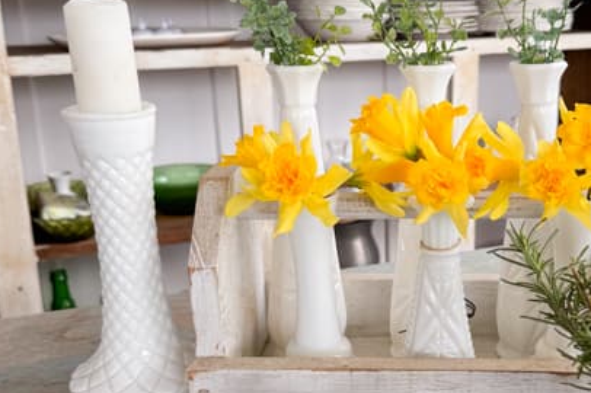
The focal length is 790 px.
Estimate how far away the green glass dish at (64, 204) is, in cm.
171.9
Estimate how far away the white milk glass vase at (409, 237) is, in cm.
77.4
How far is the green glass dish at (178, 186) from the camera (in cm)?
187.0
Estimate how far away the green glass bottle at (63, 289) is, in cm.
185.9
